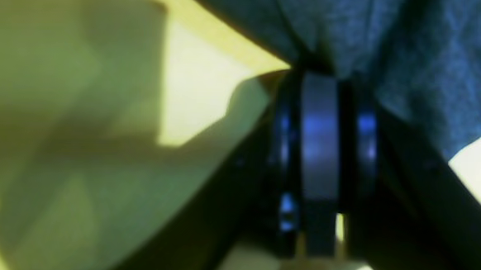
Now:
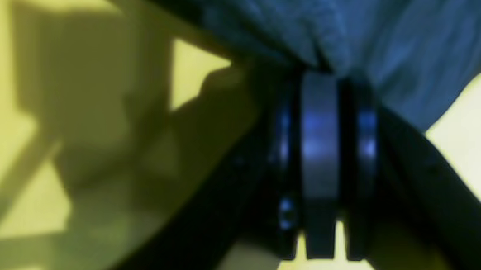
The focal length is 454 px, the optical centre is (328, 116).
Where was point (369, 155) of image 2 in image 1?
on the gripper
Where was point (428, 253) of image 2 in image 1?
on the gripper
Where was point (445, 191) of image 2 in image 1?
on the gripper
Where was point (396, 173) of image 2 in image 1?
on the gripper
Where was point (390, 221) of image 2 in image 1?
on the gripper
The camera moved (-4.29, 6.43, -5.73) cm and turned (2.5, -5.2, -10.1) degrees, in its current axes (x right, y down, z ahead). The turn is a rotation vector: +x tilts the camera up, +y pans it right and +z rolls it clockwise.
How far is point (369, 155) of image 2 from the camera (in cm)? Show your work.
Match in image 1: it moves with the camera, so can't triangulate
Depth by eye ≈ 8.9 cm
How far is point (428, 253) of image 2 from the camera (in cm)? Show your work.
Match in image 1: it moves with the camera, so can't triangulate
Depth by eye ≈ 6.9 cm
